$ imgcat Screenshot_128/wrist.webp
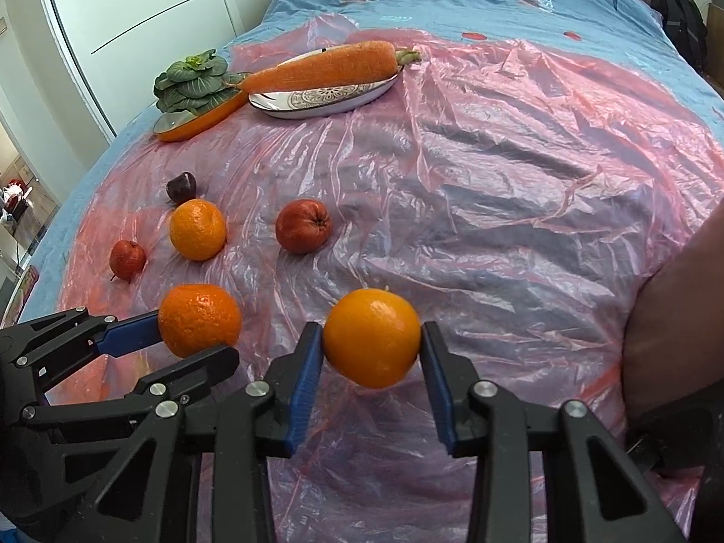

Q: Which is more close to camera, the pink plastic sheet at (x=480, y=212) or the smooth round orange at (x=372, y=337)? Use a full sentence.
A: Of the two, the pink plastic sheet at (x=480, y=212) and the smooth round orange at (x=372, y=337), the one nearest the camera is the smooth round orange.
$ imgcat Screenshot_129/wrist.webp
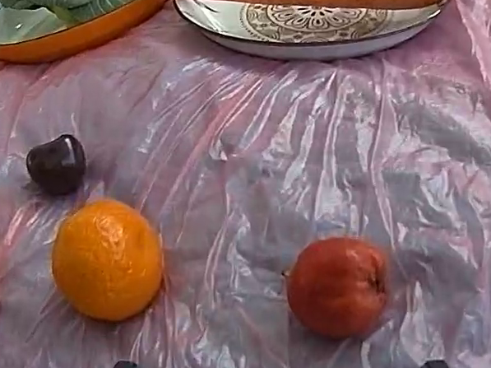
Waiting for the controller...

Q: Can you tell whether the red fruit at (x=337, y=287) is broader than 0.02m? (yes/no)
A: yes
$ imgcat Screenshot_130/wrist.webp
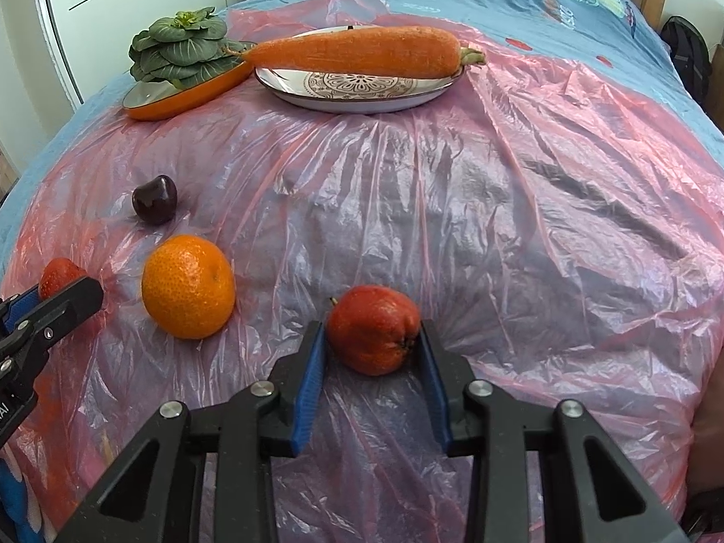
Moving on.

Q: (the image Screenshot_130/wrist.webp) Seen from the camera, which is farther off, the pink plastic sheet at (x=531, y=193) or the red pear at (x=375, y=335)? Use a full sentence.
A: Of the pair the pink plastic sheet at (x=531, y=193) and the red pear at (x=375, y=335), the one farther out is the pink plastic sheet.
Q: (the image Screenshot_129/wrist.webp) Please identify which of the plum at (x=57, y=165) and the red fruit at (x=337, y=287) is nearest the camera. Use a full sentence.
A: Of the plum at (x=57, y=165) and the red fruit at (x=337, y=287), the shallower in depth is the red fruit.
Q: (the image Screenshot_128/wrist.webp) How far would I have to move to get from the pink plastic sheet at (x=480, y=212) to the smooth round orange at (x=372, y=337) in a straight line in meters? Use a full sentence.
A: The pink plastic sheet at (x=480, y=212) and the smooth round orange at (x=372, y=337) sit about 0.105m from each other.
